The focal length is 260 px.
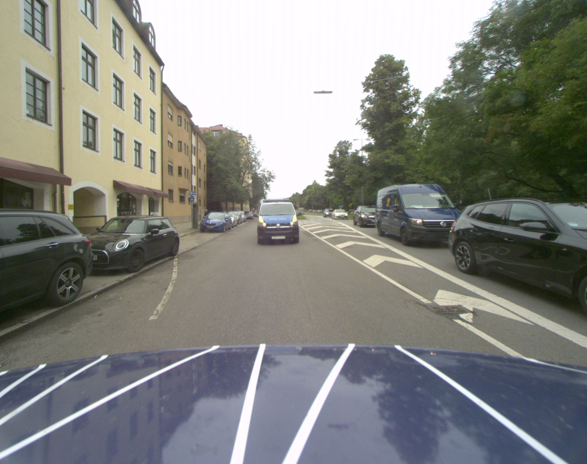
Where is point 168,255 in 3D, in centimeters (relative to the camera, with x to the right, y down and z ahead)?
(-418, 78, 842)

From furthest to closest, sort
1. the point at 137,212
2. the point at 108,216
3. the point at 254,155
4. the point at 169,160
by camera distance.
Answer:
the point at 254,155
the point at 169,160
the point at 137,212
the point at 108,216

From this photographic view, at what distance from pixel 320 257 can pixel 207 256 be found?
160 inches

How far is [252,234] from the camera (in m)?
17.4

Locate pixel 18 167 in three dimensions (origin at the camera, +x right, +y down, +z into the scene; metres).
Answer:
(-9.79, -2.27, 8.16)

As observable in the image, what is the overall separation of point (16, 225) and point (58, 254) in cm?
74

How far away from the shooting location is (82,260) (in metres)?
4.56

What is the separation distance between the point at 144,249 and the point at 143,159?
15.0 m

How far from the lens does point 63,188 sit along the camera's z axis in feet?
34.5

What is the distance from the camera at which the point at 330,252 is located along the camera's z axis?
1019 centimetres

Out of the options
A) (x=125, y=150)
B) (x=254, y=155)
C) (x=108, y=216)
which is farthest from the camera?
(x=254, y=155)

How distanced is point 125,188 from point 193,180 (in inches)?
766

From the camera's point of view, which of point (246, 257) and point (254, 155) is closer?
point (246, 257)

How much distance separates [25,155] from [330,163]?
173 feet

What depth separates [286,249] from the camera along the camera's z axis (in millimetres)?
11012

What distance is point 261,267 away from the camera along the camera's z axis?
767cm

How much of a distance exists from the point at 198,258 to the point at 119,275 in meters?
3.42

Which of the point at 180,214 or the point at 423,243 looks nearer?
the point at 423,243

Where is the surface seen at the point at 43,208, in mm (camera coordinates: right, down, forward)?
(-10196, -916, 9558)

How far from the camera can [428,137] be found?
20152mm

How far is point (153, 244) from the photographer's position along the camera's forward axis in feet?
23.9

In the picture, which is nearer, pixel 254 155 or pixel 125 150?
pixel 125 150

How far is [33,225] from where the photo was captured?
371 cm
